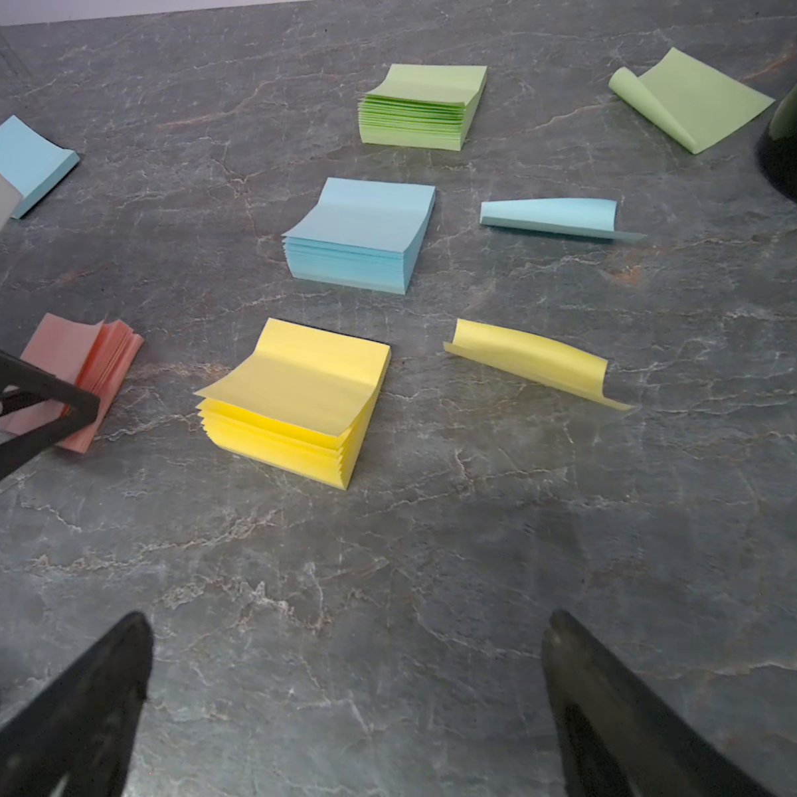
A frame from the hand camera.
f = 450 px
Need to know: does aligning with the thin green page at pixel x=686, y=95 require a leftward move of the jaws?
Nope
Need to know: does aligning with the thin light blue page at pixel x=571, y=217 require a leftward move of the jaws?
Nope
By how much should the gripper move forward to bring its tips level with the thin green page at pixel x=686, y=95 in cm?
Around 28.3 centimetres
Along the direction of approach, how far does the thin light blue page at pixel x=571, y=217 lie ahead of the tips in cm?
Around 21.6 centimetres
